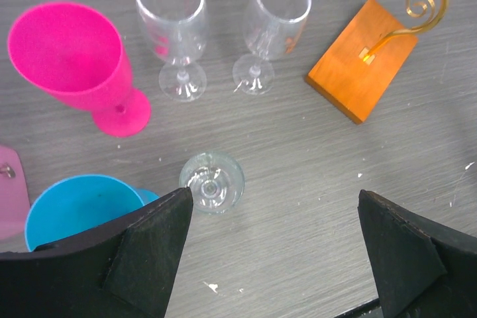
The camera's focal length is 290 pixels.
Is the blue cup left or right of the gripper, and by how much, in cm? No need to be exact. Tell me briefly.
From here, 17 centimeters to the left.

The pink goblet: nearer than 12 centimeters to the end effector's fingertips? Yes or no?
no

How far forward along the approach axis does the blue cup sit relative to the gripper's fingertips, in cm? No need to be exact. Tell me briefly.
6 centimeters in the pointing direction.

